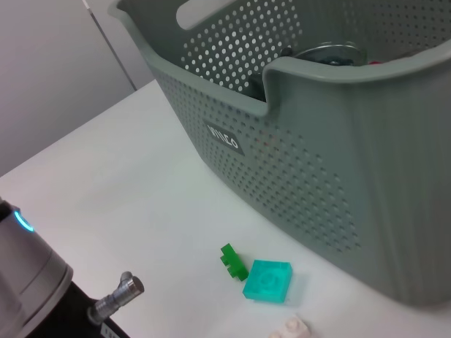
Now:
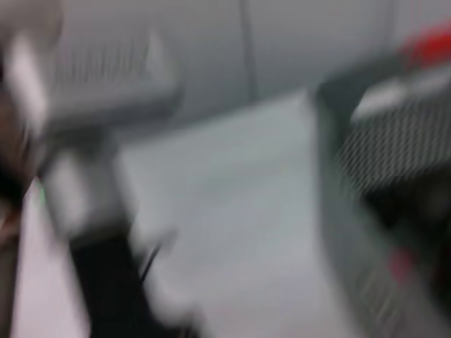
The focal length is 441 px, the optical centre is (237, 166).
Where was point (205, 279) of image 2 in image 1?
[112, 212]
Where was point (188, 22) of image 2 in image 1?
[46, 6]
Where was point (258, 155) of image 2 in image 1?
[149, 103]
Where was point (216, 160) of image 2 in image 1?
[111, 121]
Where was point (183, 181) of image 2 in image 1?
[81, 148]
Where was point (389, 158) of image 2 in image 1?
[241, 35]
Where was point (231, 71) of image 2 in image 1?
[110, 46]
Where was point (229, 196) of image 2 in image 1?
[127, 142]
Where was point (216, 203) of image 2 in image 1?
[115, 152]
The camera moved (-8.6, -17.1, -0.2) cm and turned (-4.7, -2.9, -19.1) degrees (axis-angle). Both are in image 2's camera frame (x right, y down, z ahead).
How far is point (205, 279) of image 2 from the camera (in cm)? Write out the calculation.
Same point in image 1: (112, 212)
Lens distortion: small
Corrected for the turn = (112, 212) rotated by (4.7, 2.9, 19.1) degrees = (133, 137)
Disparity in y = 137 − 279 = -142 px
Pixels from centre = 137 − 166 = -29 px
Depth = (focal length × move down − pixels from centre × move ahead) / disparity = (441 × (-17.1) − (-29) × (-0.2)) / (-142) = (-7541.1 − 5.8) / (-142) = -7546.9 / (-142) = 53.1 cm
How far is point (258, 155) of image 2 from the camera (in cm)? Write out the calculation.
Same point in image 1: (149, 103)
Lens distortion: small
Corrected for the turn = (149, 103) rotated by (4.7, 2.9, 19.1) degrees = (202, 45)
Disparity in y = 45 − 155 = -110 px
Pixels from centre = 45 − 166 = -121 px
Depth = (focal length × move down − pixels from centre × move ahead) / disparity = (441 × (-17.1) − (-121) × (-0.2)) / (-110) = (-7541.1 − 24.2) / (-110) = -7565.3 / (-110) = 68.8 cm
